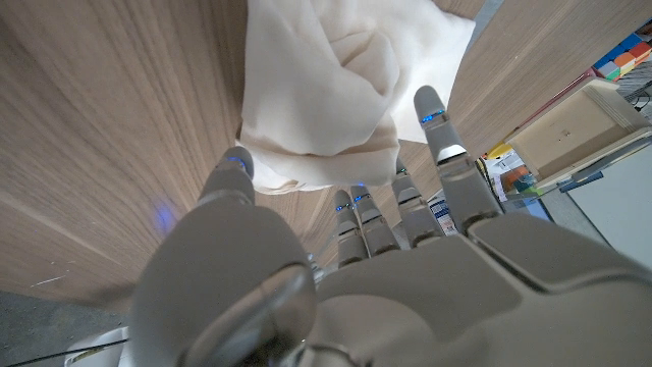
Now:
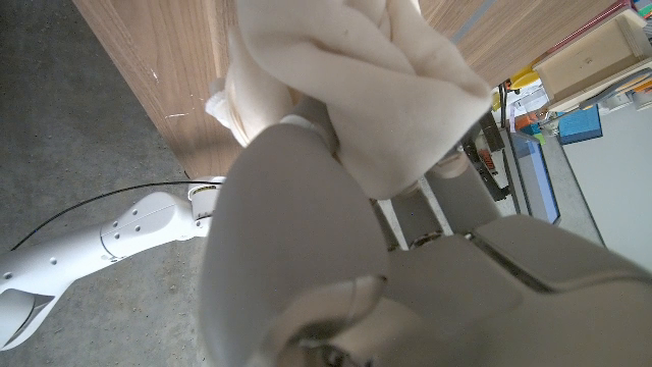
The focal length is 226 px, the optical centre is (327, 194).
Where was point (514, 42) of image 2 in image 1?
[473, 130]
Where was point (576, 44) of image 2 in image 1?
[546, 116]
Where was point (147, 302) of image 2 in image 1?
out of view
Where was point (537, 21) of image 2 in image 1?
[491, 110]
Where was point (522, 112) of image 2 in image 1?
[507, 170]
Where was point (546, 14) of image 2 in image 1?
[500, 102]
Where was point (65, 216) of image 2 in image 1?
out of view
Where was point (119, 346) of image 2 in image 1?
out of view
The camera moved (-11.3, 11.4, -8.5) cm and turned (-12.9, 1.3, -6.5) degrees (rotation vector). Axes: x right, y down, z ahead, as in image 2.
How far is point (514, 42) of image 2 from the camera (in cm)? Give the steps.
Same point in image 1: (473, 130)
Lens distortion: small, but non-square pixels can throw off triangulation
Depth ≈ 41.2 cm
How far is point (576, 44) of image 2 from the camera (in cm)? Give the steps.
Same point in image 1: (546, 116)
Lens distortion: small, but non-square pixels can throw off triangulation
Depth ≈ 47.7 cm
